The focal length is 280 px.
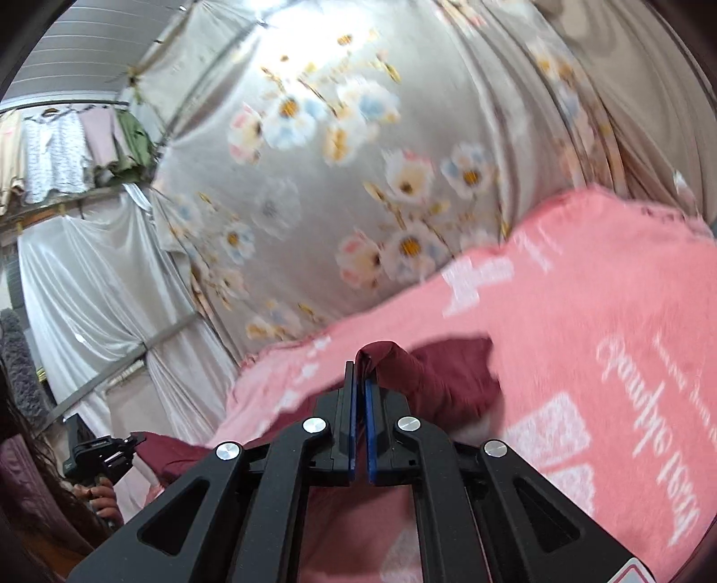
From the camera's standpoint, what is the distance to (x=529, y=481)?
0.165ft

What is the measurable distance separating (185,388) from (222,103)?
105.8cm

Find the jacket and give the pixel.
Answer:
(429, 371)

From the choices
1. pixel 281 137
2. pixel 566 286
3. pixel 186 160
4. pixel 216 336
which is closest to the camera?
pixel 566 286

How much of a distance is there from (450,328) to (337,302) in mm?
500

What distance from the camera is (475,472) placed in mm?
62

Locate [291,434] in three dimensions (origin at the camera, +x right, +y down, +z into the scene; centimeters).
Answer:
(-2.0, 3.9, 7.2)

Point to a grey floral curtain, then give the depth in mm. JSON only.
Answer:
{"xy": [359, 179], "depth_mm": 767}

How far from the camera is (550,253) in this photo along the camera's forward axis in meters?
0.584

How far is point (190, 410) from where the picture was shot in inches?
33.50

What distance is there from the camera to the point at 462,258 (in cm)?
83.9

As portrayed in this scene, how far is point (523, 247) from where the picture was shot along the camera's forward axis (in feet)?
2.318

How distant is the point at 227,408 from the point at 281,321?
441 mm

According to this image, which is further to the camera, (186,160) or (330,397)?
(186,160)

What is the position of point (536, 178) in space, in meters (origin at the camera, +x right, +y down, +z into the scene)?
(0.511, -0.354, 0.630)

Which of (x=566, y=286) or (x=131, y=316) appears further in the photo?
(x=131, y=316)

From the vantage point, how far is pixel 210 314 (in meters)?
1.103

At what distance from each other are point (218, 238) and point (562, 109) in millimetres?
1242

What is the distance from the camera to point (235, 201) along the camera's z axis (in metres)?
0.866
